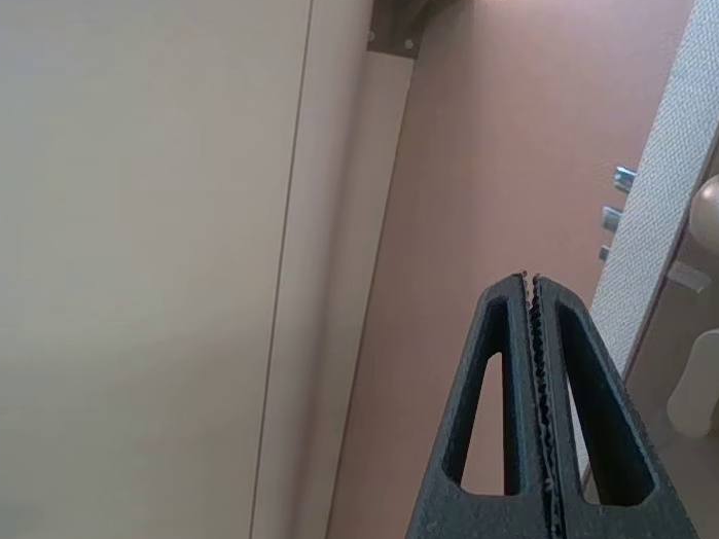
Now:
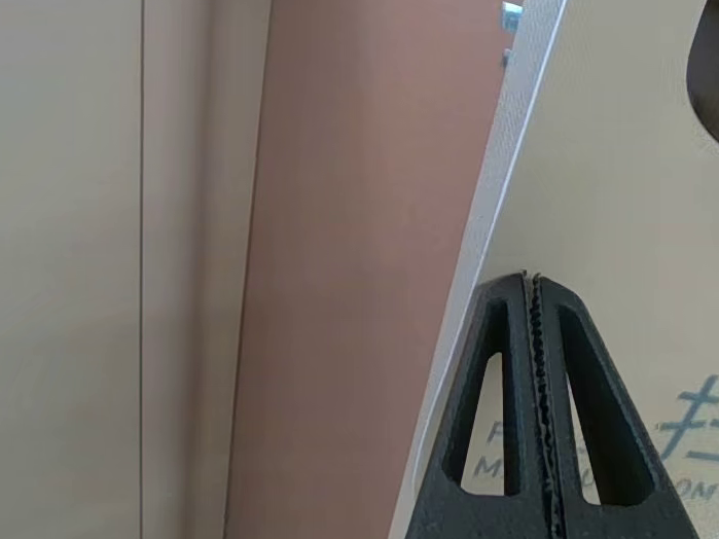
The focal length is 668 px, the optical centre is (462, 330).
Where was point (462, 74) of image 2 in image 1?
[568, 218]
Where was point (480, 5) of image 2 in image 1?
[588, 161]
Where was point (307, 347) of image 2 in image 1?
[408, 435]
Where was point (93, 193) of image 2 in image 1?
[238, 296]
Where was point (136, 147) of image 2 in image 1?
[276, 257]
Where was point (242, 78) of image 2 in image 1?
[370, 192]
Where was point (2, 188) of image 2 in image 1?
[167, 293]
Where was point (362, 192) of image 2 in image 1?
[470, 306]
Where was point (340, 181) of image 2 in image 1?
[451, 293]
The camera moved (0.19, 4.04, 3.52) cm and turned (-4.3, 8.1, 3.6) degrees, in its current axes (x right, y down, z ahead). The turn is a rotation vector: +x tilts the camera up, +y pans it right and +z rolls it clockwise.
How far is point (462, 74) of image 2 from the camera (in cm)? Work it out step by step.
Same point in image 1: (568, 218)
Lens distortion: small
Without the rotation = (568, 218) rotated by (4.3, -8.1, -3.6) degrees = (465, 164)
Shift in y = 164 - 74 = 90 px
Pixels from centre = 164 - 330 = -166 px
Depth = (focal length * move down - pixels from centre * move ahead) / shift = (668 * 4.04 - (-166) * 3.52) / 90 = (2698.72 - (-584.32)) / 90 = 3283.04 / 90 = 36.5 cm
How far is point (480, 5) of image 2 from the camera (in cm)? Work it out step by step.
Same point in image 1: (588, 161)
Lens distortion: small
Without the rotation = (588, 161) rotated by (4.3, -8.1, -3.6) degrees = (481, 105)
Shift in y = 105 - 5 = 100 px
Pixels from centre = 105 - 330 = -225 px
Depth = (focal length * move down - pixels from centre * move ahead) / shift = (668 * 4.04 - (-225) * 3.52) / 100 = (2698.72 - (-792)) / 100 = 3490.72 / 100 = 34.9 cm
